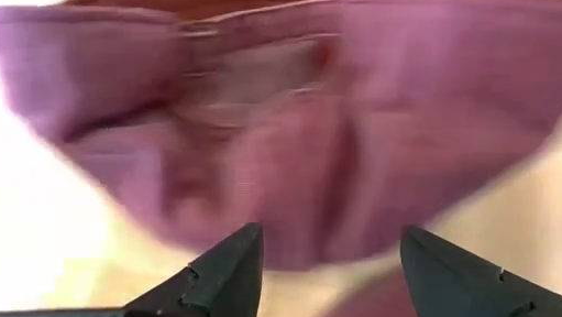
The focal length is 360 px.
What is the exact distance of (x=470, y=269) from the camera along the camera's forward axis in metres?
0.072

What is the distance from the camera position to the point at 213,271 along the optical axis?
0.237 feet

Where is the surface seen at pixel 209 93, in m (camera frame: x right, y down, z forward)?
(-0.030, -0.028, 0.155)

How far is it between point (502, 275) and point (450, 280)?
0.034 feet

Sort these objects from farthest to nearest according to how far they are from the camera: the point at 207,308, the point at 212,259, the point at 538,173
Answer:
the point at 538,173, the point at 212,259, the point at 207,308

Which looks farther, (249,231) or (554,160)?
(554,160)

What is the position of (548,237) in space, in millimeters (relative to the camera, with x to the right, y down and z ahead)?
(128, 38, 159)

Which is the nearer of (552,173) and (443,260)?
(443,260)

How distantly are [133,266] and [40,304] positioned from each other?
0.038m

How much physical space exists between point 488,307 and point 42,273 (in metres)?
0.163

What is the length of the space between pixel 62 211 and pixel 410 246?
0.145 m

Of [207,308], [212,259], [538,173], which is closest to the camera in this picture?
[207,308]

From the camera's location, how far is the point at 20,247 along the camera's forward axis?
0.501 feet

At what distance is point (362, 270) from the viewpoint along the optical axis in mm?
150

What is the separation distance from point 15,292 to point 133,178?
7.3 cm

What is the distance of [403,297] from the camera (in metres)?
0.140

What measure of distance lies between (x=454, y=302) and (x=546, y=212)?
0.424ft

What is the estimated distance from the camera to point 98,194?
161 mm

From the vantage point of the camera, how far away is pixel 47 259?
0.151 metres

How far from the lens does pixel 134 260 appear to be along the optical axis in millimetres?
152

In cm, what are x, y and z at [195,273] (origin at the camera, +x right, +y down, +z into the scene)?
(-1.7, 2.3, 7.1)

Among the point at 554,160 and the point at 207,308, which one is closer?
the point at 207,308

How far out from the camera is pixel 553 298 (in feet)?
0.196
